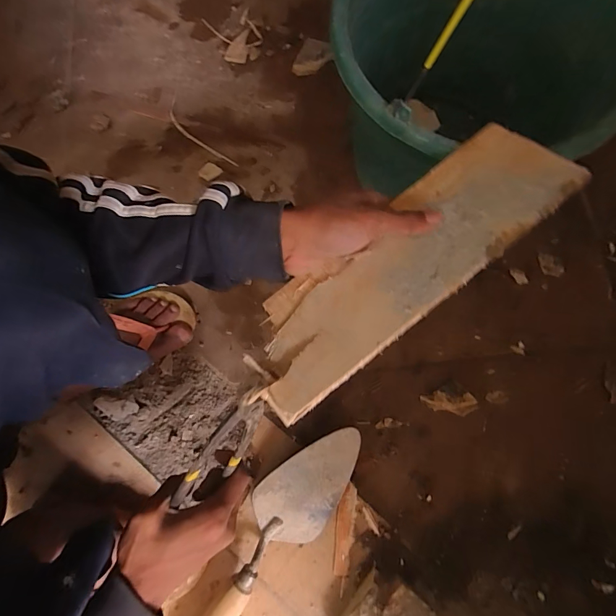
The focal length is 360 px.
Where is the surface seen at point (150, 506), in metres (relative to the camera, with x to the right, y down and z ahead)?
(-0.124, 0.157, 0.286)

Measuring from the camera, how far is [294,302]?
28.0 cm

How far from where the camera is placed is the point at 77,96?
0.617 m

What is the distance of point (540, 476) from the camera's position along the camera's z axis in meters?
0.442

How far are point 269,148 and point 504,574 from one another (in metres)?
0.647

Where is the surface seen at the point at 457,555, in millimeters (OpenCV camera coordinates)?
(173, 287, 420)

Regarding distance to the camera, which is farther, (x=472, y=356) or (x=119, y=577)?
(x=472, y=356)

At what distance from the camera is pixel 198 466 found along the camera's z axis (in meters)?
0.275

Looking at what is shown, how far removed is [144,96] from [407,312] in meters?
0.612

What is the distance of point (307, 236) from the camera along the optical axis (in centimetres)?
26.3

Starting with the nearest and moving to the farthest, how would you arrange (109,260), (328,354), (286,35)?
(328,354) → (109,260) → (286,35)

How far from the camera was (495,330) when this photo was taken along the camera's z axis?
0.493 meters

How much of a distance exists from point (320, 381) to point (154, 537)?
0.179 m

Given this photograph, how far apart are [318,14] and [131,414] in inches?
27.82

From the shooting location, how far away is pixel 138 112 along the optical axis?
598 millimetres

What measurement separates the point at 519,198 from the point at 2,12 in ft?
3.053

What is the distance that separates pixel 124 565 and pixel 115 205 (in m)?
0.278

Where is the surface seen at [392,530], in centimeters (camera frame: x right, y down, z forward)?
(10.2, 26.8, 43.7)

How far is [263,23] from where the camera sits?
2.133 ft

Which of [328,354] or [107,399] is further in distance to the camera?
[107,399]

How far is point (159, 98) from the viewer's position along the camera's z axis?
605 mm

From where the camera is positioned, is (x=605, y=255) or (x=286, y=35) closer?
(x=605, y=255)

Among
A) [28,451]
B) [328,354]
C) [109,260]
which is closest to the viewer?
[328,354]
